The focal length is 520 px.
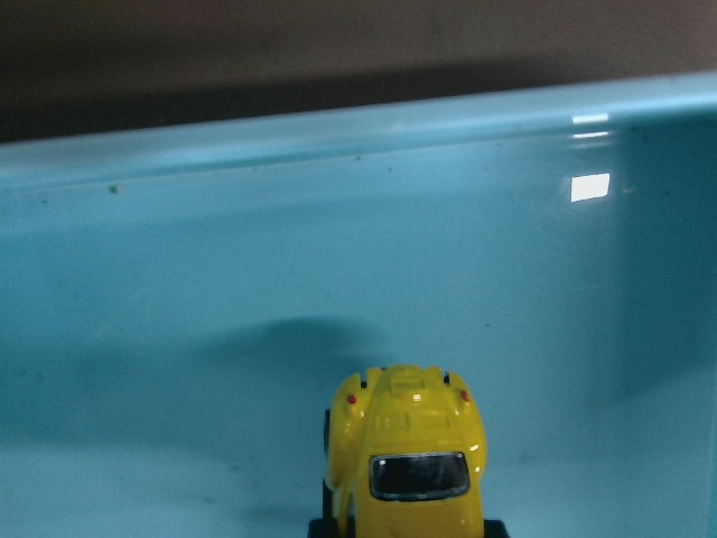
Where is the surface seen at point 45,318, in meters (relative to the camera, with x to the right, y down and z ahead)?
(-0.114, 0.019, 0.187)

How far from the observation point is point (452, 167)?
18.1 cm

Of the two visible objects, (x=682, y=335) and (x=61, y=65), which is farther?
(x=682, y=335)

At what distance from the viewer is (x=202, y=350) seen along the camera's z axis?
0.193 m

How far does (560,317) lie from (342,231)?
0.293ft

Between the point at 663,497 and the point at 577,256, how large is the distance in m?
0.115

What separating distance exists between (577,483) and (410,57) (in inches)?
7.09

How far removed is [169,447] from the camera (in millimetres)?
201

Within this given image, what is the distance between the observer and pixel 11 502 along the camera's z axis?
205mm

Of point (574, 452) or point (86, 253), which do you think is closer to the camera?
point (86, 253)

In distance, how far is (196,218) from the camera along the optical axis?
7.12 inches

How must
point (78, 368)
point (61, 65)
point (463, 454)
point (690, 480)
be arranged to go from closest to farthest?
point (463, 454) → point (61, 65) → point (78, 368) → point (690, 480)

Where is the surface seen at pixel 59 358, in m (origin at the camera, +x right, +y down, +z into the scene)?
(-0.111, 0.034, 0.191)

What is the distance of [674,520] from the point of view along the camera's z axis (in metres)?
0.221

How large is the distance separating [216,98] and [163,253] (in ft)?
0.187

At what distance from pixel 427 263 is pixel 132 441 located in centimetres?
13.2

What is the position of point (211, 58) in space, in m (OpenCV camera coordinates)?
(-0.049, -0.068, 0.170)

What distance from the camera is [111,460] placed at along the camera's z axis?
20.1 centimetres

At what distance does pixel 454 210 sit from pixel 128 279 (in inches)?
4.68

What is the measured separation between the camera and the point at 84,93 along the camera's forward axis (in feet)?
0.558

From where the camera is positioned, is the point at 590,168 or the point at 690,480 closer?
the point at 590,168

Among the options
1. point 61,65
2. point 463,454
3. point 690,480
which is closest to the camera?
point 463,454

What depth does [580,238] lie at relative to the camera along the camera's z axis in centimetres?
19.0
